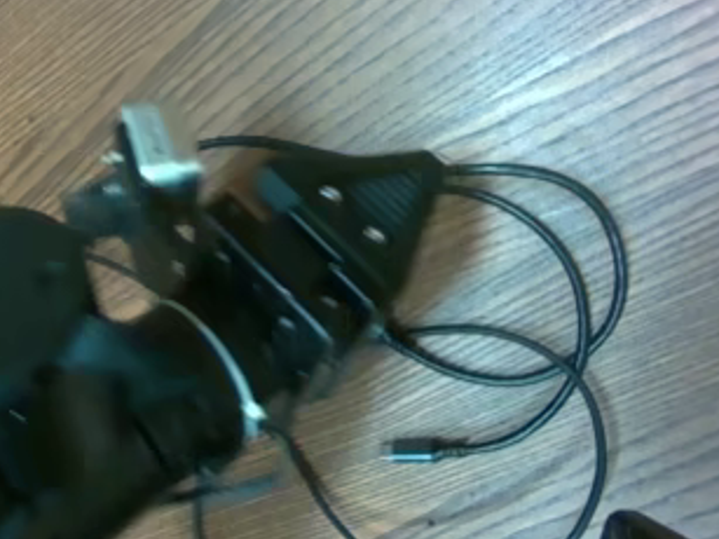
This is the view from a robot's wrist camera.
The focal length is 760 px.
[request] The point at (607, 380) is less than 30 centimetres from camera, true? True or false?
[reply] False
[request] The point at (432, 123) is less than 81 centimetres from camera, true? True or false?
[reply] True
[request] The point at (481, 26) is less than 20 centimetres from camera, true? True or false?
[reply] False
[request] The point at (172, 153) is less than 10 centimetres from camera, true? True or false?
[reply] False
